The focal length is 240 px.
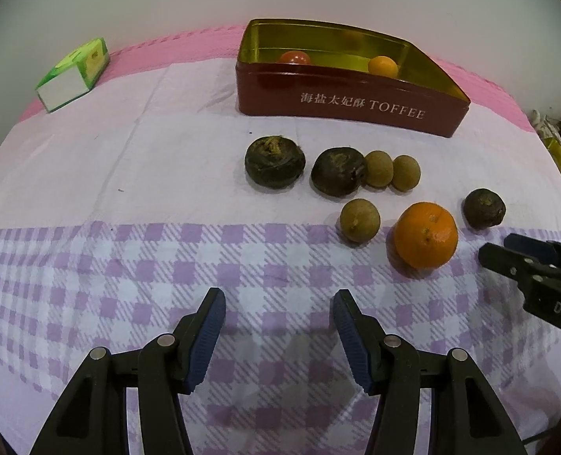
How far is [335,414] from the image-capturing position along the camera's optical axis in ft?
0.327

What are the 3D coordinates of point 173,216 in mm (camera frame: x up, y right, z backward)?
(7, -70, -149)

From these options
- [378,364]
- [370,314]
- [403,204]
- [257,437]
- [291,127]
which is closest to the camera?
[378,364]

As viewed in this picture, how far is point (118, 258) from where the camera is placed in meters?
0.133

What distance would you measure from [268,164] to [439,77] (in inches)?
10.36

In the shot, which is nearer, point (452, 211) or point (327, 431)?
point (327, 431)

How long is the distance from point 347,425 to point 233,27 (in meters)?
0.541

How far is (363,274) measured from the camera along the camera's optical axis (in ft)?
0.452

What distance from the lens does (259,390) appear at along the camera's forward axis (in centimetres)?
10.5

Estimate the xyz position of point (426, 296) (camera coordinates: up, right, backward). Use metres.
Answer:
(-0.044, 0.094, -0.132)

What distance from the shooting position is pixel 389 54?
276 millimetres

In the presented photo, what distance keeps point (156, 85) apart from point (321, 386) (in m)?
0.334

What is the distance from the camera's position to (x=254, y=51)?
27.0 centimetres

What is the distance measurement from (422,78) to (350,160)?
0.247m

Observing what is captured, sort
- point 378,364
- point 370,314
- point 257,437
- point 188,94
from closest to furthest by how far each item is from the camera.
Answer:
point 378,364 < point 257,437 < point 370,314 < point 188,94

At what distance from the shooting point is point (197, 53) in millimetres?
275

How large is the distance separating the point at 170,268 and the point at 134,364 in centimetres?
7.4

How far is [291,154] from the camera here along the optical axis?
149 mm

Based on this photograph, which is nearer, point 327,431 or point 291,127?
point 327,431

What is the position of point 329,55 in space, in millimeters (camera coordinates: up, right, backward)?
(247, 71, -281)

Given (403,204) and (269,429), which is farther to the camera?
(403,204)

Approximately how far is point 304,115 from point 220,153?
83 millimetres

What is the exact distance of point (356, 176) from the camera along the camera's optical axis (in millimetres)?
145
